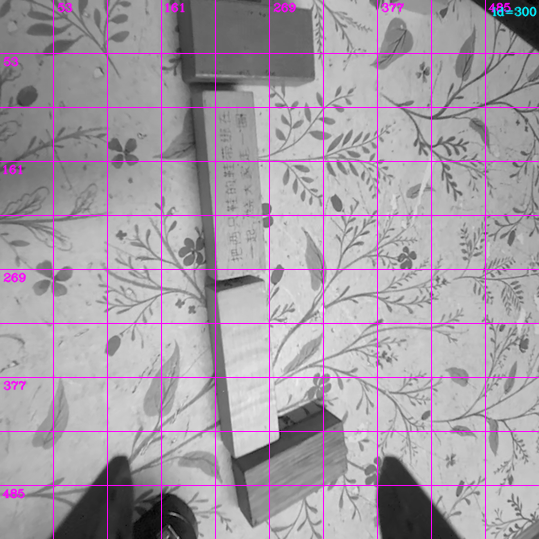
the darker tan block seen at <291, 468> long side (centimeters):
6
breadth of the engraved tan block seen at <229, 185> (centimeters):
3
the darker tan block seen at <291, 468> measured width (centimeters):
3
